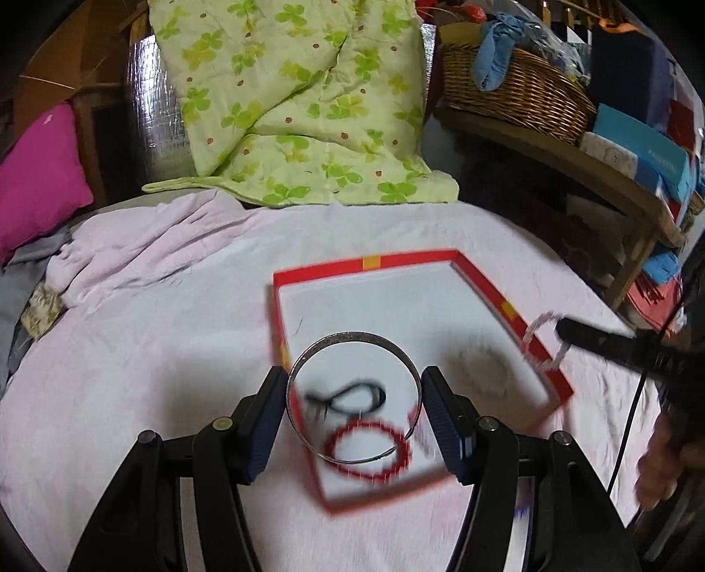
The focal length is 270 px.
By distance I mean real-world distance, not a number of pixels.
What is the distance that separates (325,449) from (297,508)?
56 millimetres

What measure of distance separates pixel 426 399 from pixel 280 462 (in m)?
0.146

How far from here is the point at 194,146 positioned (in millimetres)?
573

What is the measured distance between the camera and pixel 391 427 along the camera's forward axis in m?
0.207

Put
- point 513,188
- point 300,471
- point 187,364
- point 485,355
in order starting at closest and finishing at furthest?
1. point 300,471
2. point 187,364
3. point 485,355
4. point 513,188

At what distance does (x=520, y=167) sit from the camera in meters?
0.807

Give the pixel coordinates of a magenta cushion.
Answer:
[35, 175]

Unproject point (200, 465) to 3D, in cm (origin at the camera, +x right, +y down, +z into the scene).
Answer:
(-4.5, 4.8, 6.0)

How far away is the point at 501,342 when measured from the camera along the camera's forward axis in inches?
11.11

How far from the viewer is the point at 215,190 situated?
1.534ft

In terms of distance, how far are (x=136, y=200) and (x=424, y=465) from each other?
73.7cm

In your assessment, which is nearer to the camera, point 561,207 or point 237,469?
point 237,469

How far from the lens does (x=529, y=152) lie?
48.8 centimetres

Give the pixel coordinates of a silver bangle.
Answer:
(352, 337)

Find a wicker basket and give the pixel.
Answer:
[515, 88]

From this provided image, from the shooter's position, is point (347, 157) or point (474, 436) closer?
point (474, 436)

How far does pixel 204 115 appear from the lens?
0.538 meters

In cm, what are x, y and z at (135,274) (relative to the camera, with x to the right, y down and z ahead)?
(-37.2, -4.8, 35.2)

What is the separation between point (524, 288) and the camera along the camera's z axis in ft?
1.230

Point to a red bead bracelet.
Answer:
[368,453]

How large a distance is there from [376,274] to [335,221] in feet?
0.627

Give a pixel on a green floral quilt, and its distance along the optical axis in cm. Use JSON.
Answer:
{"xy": [290, 101], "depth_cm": 60.0}

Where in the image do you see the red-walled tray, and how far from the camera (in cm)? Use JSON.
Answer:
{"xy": [396, 260], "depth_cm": 35.9}
